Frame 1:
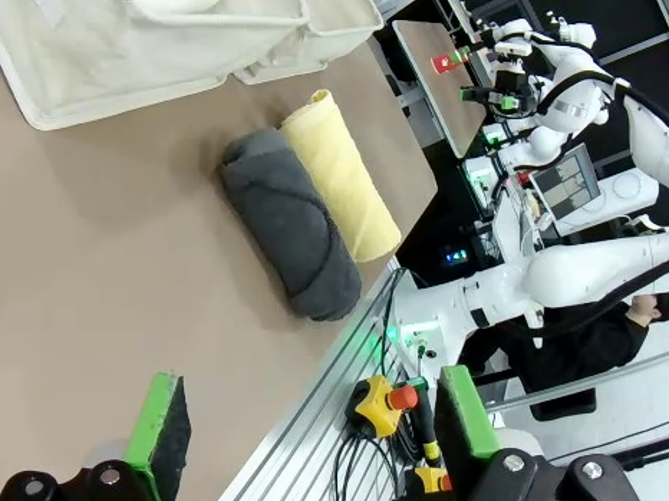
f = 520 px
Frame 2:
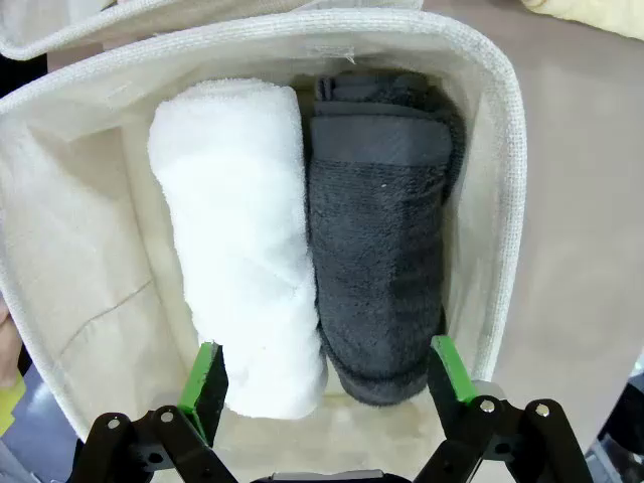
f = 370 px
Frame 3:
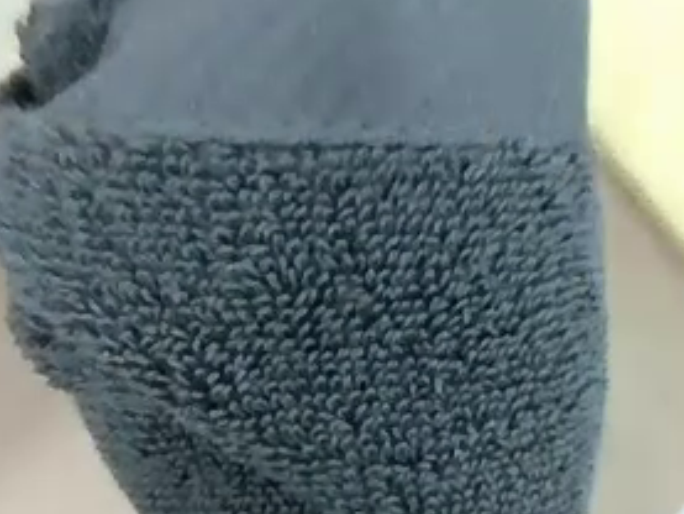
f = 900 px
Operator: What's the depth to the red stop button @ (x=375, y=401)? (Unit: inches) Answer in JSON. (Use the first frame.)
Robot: {"value_in": 32.1}
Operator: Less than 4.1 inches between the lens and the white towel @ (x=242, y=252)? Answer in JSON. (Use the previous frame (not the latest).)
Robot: {"value": false}
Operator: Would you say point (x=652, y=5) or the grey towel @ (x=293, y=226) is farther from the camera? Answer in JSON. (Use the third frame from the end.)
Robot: {"value": "point (x=652, y=5)"}
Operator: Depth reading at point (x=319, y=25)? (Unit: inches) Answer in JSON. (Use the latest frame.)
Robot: {"value_in": 3.2}
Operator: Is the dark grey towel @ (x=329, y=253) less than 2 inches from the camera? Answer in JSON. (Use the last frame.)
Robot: {"value": false}
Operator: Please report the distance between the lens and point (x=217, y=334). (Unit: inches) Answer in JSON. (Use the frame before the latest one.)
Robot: {"value_in": 7.8}
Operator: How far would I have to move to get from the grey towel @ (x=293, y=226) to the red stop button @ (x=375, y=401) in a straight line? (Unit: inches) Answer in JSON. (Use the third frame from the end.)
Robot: {"value_in": 16.7}
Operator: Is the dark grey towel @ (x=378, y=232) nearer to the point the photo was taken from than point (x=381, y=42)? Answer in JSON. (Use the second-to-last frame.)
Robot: {"value": false}
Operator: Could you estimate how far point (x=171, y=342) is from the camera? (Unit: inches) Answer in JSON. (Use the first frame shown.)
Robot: {"value_in": 15.7}
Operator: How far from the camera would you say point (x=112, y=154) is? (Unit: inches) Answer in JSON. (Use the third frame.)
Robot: {"value_in": 3.1}
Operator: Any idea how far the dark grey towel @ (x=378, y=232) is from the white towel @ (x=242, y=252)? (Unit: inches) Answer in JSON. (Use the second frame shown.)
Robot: {"value_in": 2.6}
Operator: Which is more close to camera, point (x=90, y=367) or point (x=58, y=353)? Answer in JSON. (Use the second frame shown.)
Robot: {"value": "point (x=58, y=353)"}
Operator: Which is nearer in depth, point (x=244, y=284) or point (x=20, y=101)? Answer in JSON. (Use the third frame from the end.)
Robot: {"value": "point (x=20, y=101)"}
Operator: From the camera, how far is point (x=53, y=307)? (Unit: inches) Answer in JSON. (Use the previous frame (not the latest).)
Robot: {"value_in": 6.3}
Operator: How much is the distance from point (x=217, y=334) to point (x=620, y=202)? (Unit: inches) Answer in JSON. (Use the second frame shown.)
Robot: {"value_in": 13.4}
